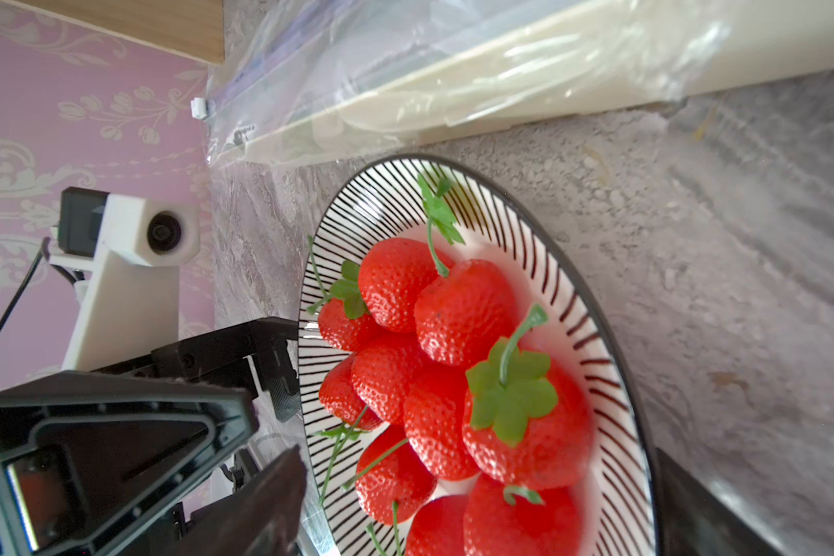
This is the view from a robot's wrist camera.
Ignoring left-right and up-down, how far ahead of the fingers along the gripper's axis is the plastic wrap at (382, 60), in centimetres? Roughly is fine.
5 cm
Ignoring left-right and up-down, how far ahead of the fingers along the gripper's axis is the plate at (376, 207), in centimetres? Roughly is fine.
9 cm
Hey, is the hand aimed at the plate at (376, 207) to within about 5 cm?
no
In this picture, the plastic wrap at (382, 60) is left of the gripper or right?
left
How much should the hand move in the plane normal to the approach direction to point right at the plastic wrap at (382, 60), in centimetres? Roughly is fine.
3 cm to the left / 9 cm up
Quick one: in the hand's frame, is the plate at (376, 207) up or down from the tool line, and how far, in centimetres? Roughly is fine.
4 cm up
